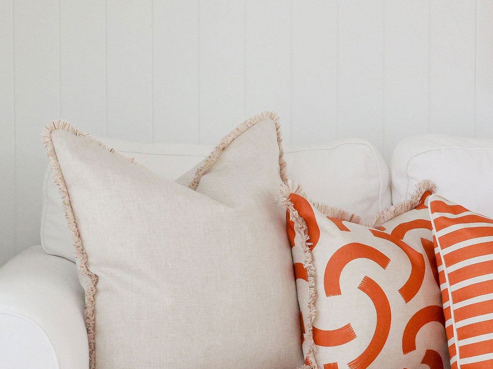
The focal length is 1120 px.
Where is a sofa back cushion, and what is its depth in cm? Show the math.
Position in the image: (305, 165)
Edge pixels: (44, 196), (386, 168)
Size in the image = sqrt((386 - 44)^2 + (196 - 168)^2) = 343 px
Physical size: about 69.0 cm
Distance = focal length * physical size / size in the image = 1120 * 69.0 / 343 = 225.3 cm
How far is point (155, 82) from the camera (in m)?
2.50
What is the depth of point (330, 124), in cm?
253.7
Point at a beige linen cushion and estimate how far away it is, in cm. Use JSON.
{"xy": [182, 262], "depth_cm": 190.1}
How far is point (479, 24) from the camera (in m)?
2.53
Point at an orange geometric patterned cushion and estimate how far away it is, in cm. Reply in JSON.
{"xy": [366, 296], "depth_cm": 194.9}
